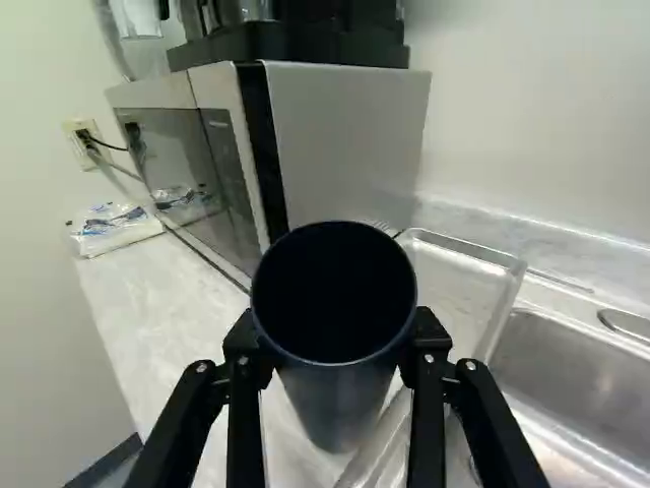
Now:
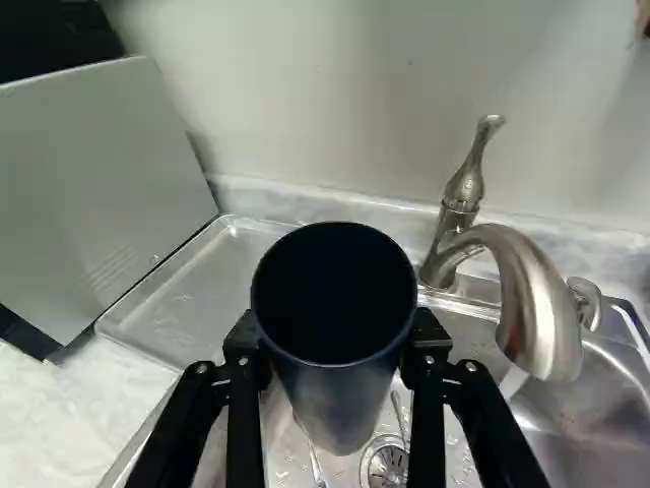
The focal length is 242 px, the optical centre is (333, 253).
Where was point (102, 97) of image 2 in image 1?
[398, 99]
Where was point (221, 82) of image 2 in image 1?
[471, 104]
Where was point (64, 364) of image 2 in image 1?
hidden
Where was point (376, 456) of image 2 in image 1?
out of view
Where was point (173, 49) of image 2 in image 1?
[432, 74]
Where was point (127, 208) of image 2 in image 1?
[373, 200]
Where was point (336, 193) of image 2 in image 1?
[570, 226]
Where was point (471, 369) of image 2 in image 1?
on the gripper
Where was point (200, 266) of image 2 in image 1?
hidden
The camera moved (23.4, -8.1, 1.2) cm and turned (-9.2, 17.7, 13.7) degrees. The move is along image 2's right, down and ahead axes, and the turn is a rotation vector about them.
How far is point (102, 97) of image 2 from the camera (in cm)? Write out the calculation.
Match in image 1: (398, 99)
Lens distortion: too large to triangulate
Estimated depth: about 31.1 cm
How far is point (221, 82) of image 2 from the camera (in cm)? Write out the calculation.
Match in image 1: (471, 104)
Lens distortion: small
Corrected for the turn = (471, 104) rotated by (9.2, -17.7, -13.7) degrees = (353, 42)
Shift in x = 353 - 221 = 132 px
Pixels from centre = 353 - 333 = 20 px
Depth = (focal length * move right - pixels from centre * move ahead) / shift = (242 * 23.4 - 20 * 1.2) / 132 = (5662.8 - 24) / 132 = 5638.8 / 132 = 42.7 cm
